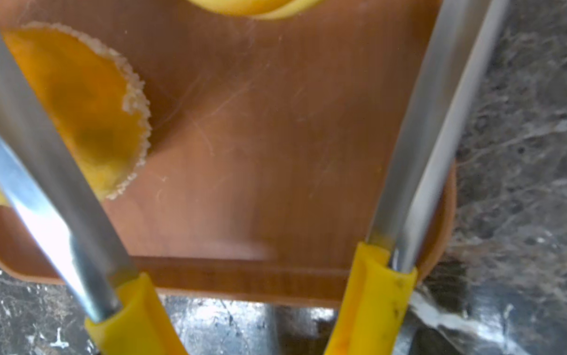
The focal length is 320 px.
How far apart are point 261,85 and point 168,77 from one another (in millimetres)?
42

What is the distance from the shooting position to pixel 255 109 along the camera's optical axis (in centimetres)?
12.2

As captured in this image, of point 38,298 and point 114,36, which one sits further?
point 38,298

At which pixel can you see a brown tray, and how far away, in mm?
(267, 132), 122 mm

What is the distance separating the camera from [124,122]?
108 mm

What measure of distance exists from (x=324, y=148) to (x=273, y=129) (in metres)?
0.02

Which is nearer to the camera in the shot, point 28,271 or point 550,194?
point 550,194

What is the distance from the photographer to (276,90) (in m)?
0.12

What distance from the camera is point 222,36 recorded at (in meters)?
0.12

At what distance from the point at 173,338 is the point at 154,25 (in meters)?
0.11

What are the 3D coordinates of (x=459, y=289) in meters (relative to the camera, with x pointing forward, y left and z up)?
(0.113, -0.061, -0.036)

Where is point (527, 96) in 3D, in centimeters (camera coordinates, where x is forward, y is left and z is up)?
(10.0, -7.6, 2.4)

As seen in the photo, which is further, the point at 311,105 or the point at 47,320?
the point at 47,320

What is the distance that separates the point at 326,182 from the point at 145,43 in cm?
9.3

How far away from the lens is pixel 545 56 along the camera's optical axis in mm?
97

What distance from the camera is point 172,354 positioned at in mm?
78

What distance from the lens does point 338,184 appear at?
0.12m

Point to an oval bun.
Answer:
[81,106]

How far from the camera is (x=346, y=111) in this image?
11.3cm
